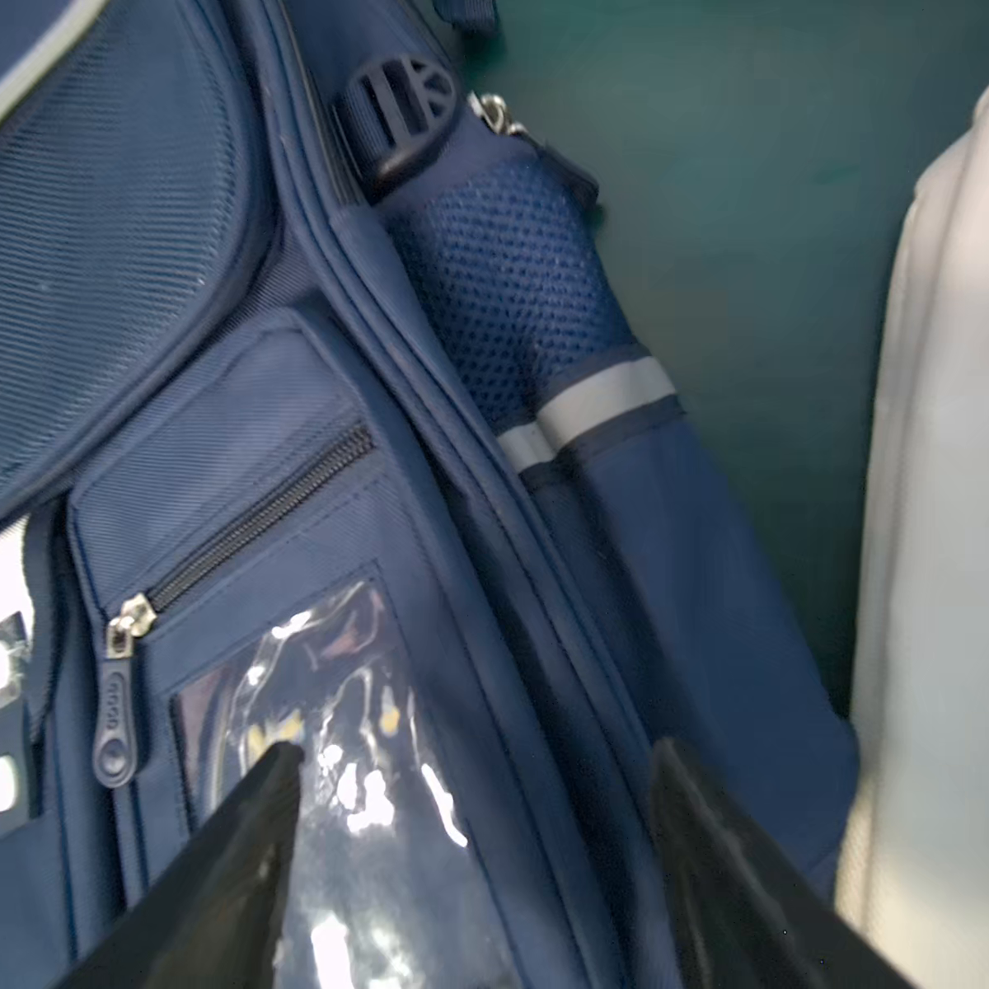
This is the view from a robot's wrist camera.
Looking at the image, how far left or right of the fingertips is the main zipper near column 114, row 756, in inches?
Answer: 3.7 inches left
What move in the gripper's own frame would carry the fingertips to the zipper teeth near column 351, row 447, in inches?
Answer: 1.1 inches left; 1.6 inches up; 2.0 inches forward
how far ahead along the gripper direction is the main zipper near column 114, row 756
In inches, please.
Answer: 1.4 inches
